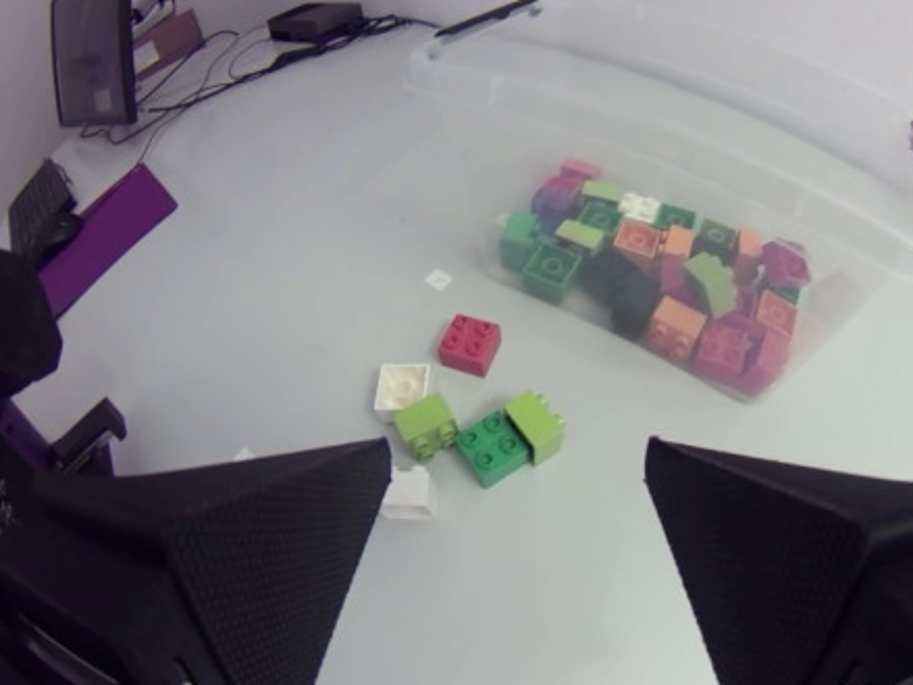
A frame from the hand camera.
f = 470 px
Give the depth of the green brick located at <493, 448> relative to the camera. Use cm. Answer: Roughly 25.9 cm.
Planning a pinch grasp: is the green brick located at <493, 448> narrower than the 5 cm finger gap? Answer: yes
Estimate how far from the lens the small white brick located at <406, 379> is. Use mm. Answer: It's about 285 mm away.
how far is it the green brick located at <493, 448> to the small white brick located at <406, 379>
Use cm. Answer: Somewhere around 7.1 cm.
